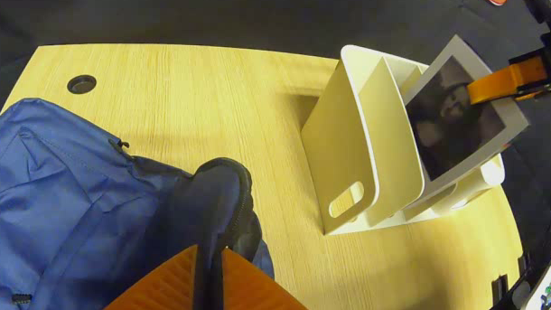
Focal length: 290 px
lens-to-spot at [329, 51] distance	66.7 centimeters
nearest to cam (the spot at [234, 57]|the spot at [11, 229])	the spot at [11, 229]
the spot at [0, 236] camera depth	17.7 centimeters
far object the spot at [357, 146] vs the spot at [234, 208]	the spot at [357, 146]
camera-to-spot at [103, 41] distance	48.5 centimeters
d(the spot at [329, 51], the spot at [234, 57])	24.2 centimeters
